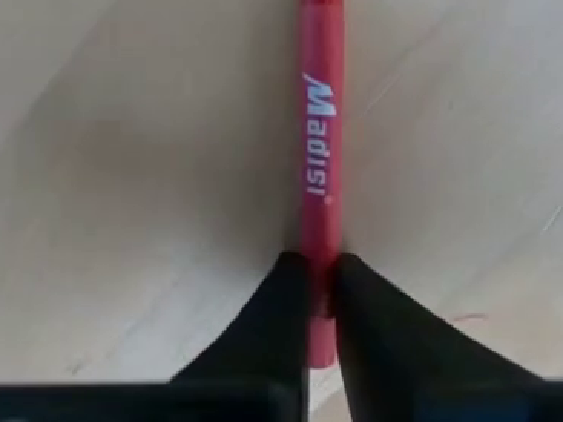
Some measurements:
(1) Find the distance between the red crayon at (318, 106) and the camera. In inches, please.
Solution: 3.5 inches
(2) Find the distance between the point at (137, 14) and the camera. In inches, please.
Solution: 3.5 inches
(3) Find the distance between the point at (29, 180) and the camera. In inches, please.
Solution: 3.9 inches
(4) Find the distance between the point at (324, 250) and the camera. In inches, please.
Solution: 3.9 inches
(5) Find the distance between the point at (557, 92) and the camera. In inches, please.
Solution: 3.8 inches
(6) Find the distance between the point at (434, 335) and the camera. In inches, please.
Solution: 2.8 inches
